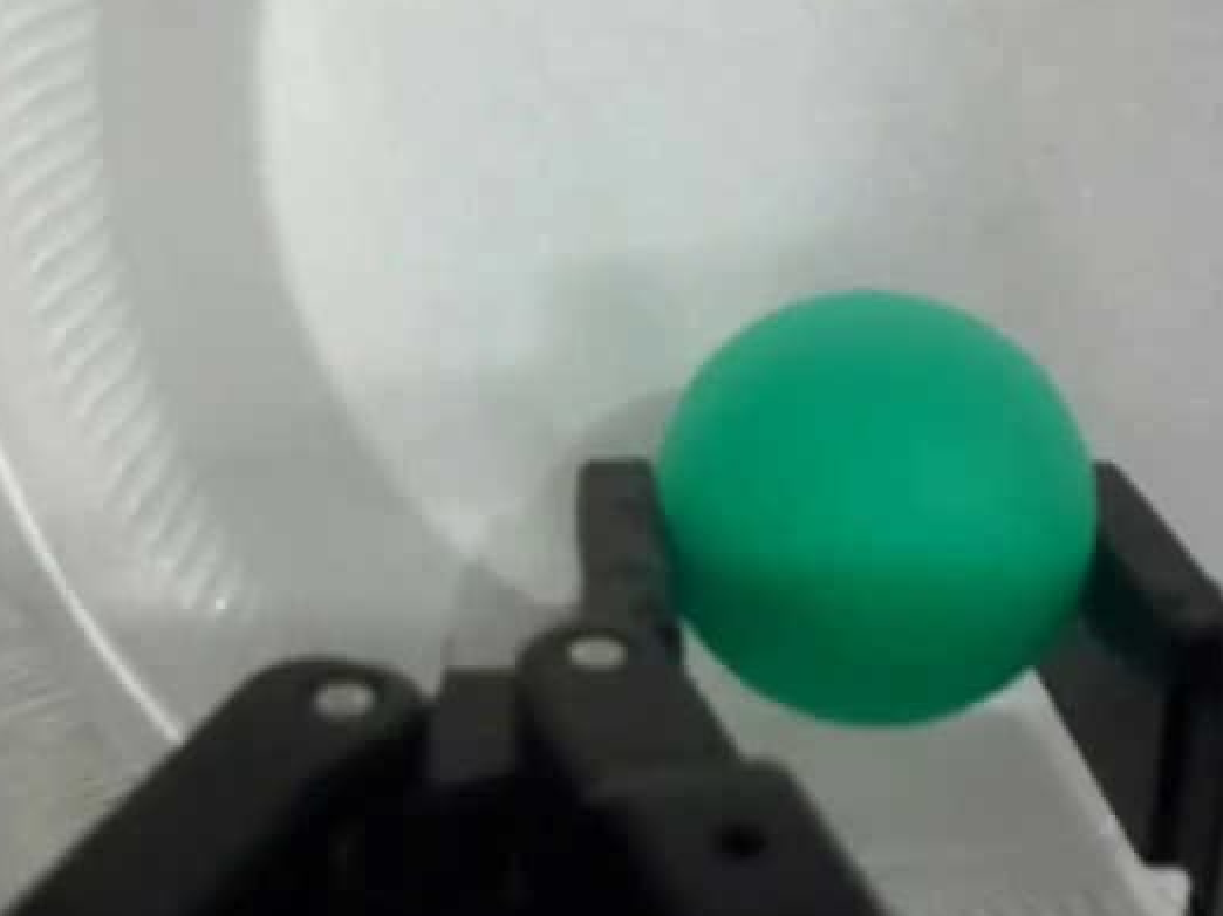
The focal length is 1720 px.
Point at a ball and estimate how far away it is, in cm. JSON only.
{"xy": [875, 455], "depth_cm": 14.5}
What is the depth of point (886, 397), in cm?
14.8
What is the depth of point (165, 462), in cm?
18.8
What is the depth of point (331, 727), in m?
0.116
